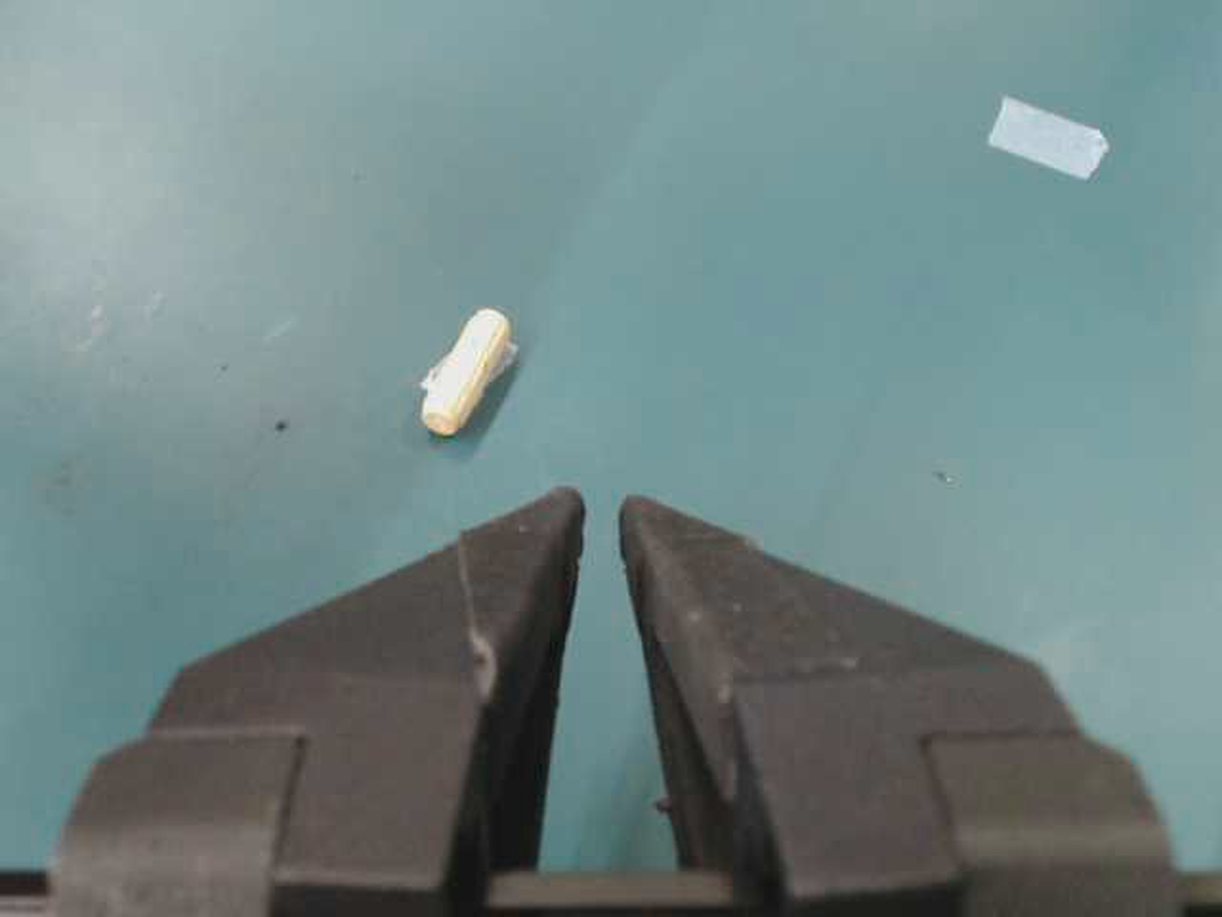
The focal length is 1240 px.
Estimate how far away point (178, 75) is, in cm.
23.9
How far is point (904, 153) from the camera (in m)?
0.27
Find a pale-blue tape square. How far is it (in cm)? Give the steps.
Position in the image: (1049, 140)
Endpoints: (995, 120), (1104, 159)
Span in pixels = √((1104 - 995)² + (159 - 120)²) = 116 px
Physical span ≈ 2.6 cm
Depth = focal length · physical span / span in pixels = 1240 · 2.6 / 116 = 27.8 cm
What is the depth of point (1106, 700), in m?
0.21
